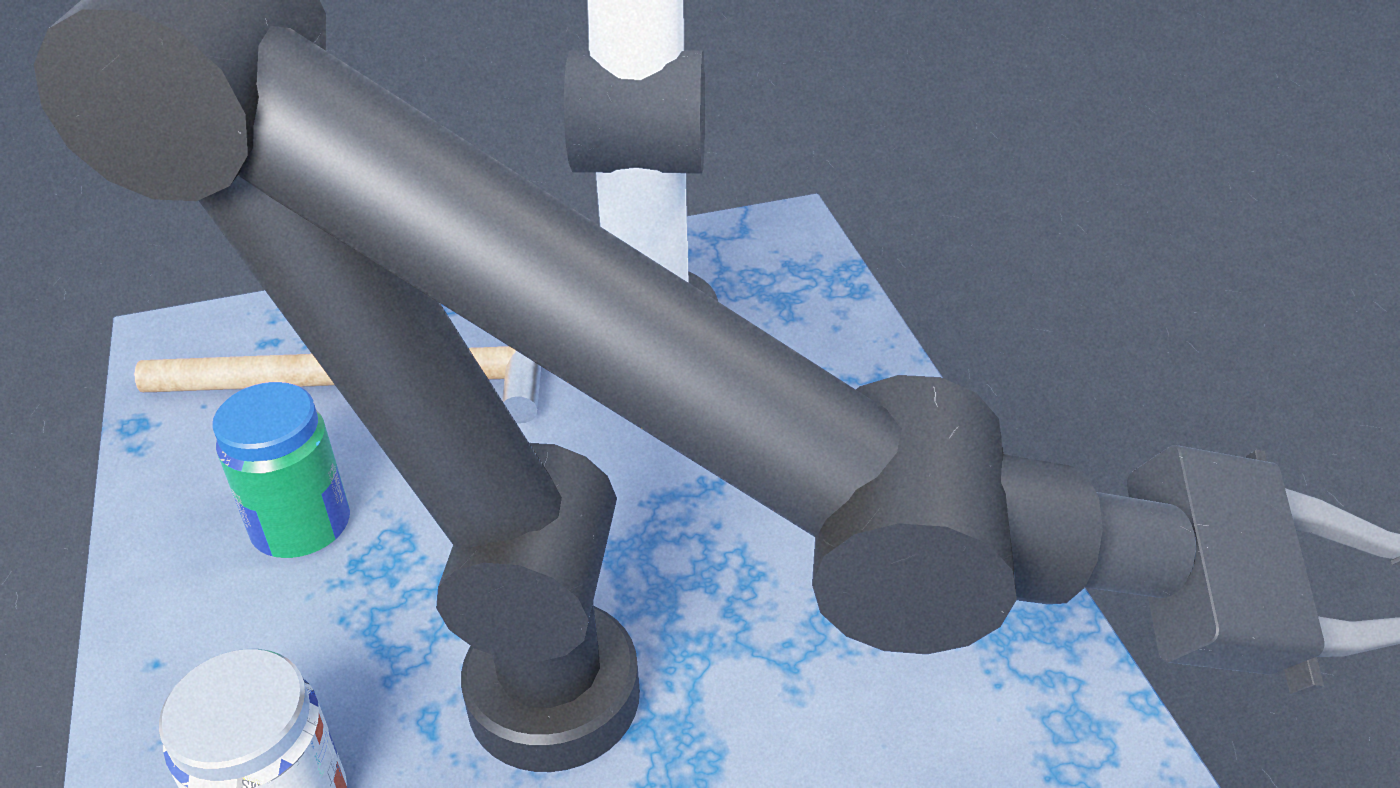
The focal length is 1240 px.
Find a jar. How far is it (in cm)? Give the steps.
Location: (281, 469)
Endpoints: (253, 385), (309, 553)
Size in pixels = √((309 − 253)² + (553 − 385)²) = 177 px
Real size ≈ 11.6 cm
Depth = focal length × real size ÷ size in pixels = 1240 × 11.6 ÷ 177 = 81.3 cm
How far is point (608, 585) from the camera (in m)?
0.802
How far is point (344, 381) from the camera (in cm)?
54.5
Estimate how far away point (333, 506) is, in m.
0.815
